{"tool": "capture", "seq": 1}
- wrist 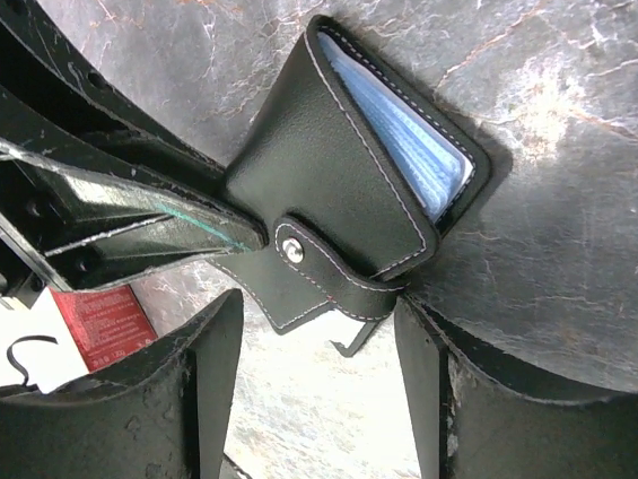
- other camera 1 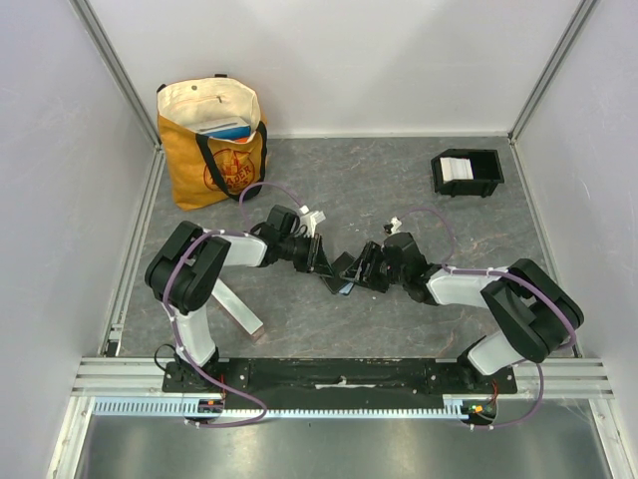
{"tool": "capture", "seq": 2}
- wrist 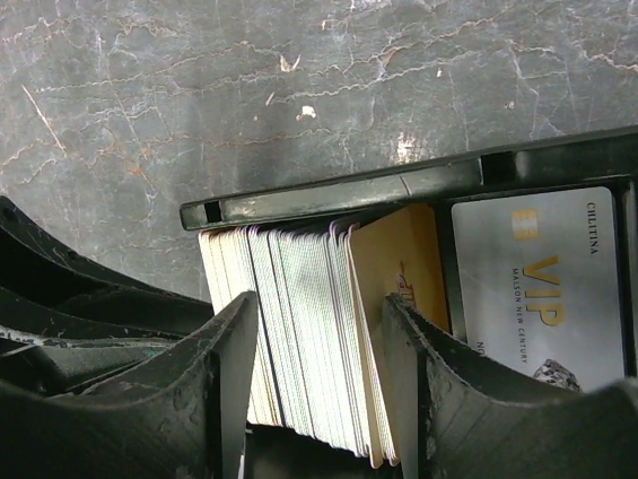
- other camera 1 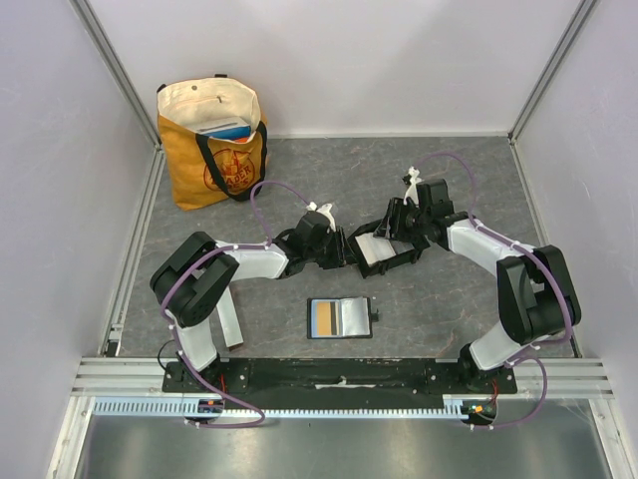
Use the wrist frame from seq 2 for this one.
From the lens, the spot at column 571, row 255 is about 15 cm away.
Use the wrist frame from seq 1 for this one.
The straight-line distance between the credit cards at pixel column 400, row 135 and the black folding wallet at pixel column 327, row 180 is 3 cm.
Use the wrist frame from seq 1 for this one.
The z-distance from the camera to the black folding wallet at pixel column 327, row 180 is 13 cm.
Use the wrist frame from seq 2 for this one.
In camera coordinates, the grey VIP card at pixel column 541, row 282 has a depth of 16 cm.
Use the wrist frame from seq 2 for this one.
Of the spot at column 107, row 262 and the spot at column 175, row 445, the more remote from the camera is the spot at column 107, row 262.
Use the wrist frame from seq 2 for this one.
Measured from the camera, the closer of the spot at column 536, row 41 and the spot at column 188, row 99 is the spot at column 536, row 41.
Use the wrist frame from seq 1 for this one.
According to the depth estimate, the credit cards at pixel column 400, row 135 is 12 cm from the camera.
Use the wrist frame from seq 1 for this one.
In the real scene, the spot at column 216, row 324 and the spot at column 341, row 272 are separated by 4 cm, point to point.
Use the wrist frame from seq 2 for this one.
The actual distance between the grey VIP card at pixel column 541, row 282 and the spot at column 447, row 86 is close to 8 cm.
